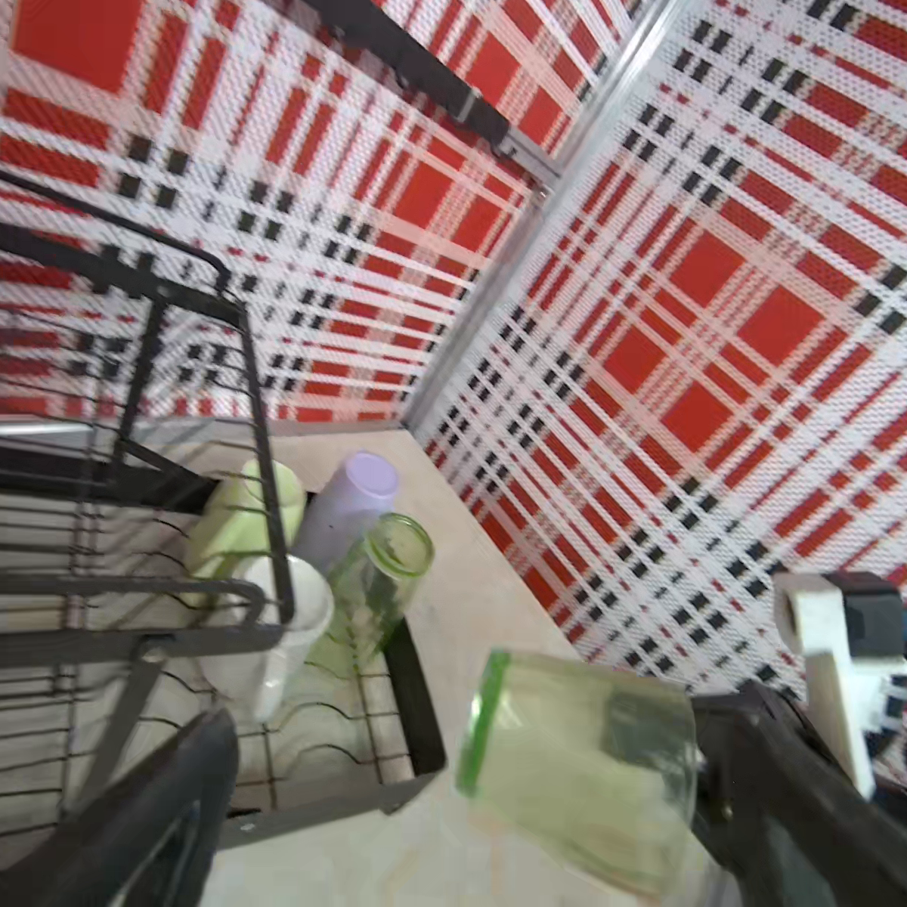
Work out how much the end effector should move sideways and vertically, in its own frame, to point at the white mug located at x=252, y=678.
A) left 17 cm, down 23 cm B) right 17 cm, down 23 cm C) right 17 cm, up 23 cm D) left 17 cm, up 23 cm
A
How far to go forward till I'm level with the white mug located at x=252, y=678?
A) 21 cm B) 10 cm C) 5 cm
A
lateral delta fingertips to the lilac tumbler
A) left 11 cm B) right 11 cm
A
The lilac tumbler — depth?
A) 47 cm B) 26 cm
A
